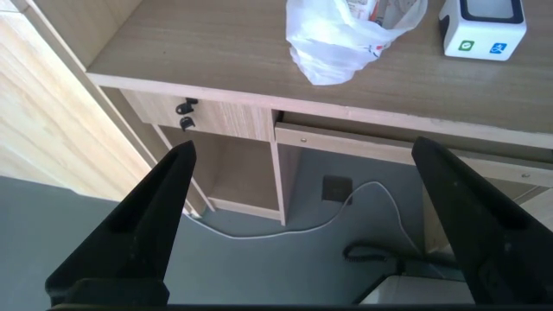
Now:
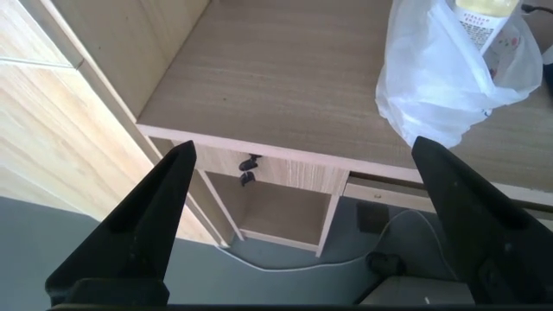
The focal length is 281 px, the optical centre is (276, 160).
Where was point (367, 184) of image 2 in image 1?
[293, 128]
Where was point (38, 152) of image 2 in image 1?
[7, 110]
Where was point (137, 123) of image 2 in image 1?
[87, 71]
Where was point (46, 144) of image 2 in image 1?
[12, 100]
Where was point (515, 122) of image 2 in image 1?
[409, 65]
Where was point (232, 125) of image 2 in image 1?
[168, 72]
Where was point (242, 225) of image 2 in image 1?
[211, 193]
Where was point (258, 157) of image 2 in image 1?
[195, 103]
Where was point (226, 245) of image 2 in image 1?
[198, 216]
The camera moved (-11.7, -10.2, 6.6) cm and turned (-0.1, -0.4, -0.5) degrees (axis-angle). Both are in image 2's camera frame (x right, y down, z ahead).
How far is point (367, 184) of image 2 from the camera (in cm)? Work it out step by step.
Match in image 1: (293, 128)
Lens distortion: small
With the camera's turn undone = (293, 128) rotated by (0.1, 0.4, 0.5) degrees = (295, 128)
Disparity in x = 295 - 367 = -72 px
Pixels from centre = 295 - 276 = 19 px
Depth = (focal length * move right - pixels from centre * move ahead) / disparity = (281 * (-11.7) - 19 * 6.6) / (-72) = (-3287.7 - 125.4) / (-72) = -3413.1 / (-72) = 47.4 cm
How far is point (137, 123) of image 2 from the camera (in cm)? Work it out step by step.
Match in image 1: (87, 71)
Lens distortion: small
With the camera's turn undone = (87, 71) rotated by (0.1, 0.4, 0.5) degrees = (91, 69)
Disparity in y = 69 - 123 = -54 px
Pixels from centre = 69 - 160 = -91 px
Depth = (focal length * move down - pixels from centre * move ahead) / disparity = (281 * (-10.2) - (-91) * 6.6) / (-54) = (-2866.2 - (-600.6)) / (-54) = -2265.6 / (-54) = 42.0 cm
